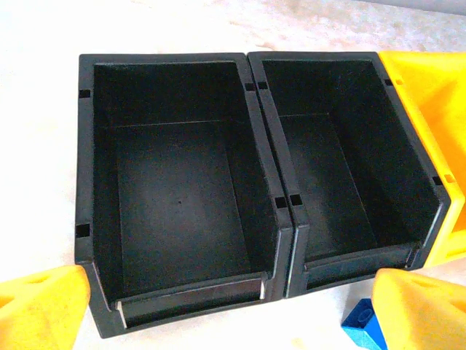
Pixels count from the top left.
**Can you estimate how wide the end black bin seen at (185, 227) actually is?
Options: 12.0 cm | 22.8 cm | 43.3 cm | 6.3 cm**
12.0 cm

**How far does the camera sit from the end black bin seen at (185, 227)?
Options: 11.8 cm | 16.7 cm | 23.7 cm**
23.7 cm

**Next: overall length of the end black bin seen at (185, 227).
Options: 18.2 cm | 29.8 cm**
18.2 cm

